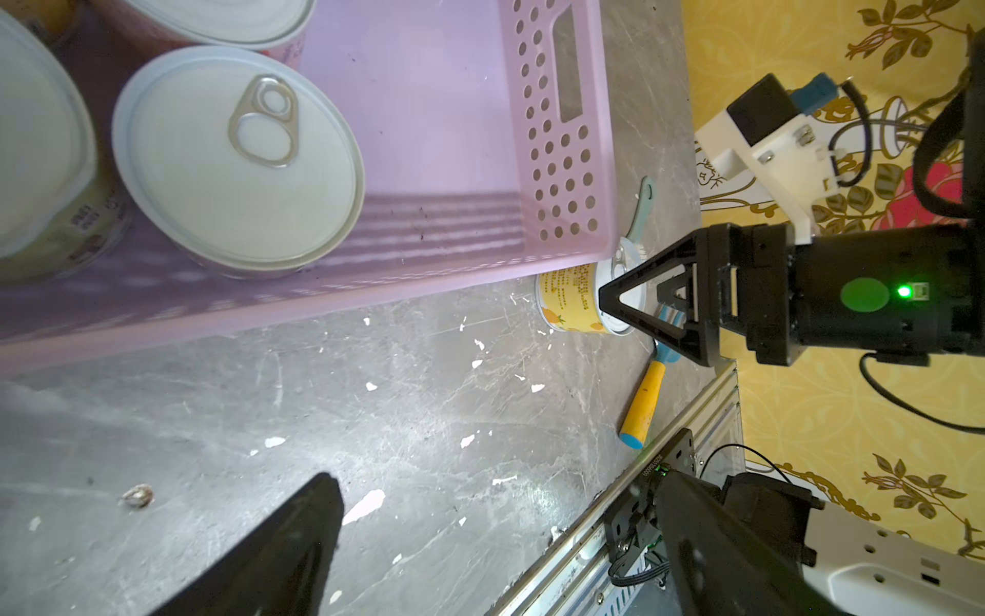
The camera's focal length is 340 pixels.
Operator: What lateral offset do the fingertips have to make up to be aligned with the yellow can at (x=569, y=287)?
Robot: Estimate: 2.4 in right.
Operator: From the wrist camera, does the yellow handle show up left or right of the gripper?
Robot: My answer: right.
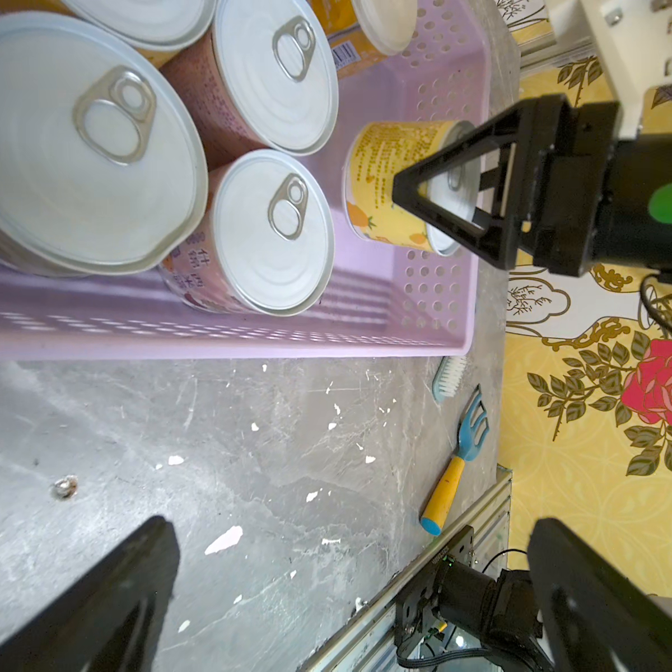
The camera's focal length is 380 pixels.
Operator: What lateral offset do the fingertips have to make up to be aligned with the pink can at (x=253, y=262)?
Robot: Estimate: 1.7 in left.
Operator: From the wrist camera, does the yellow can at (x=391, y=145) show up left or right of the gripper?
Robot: My answer: right.
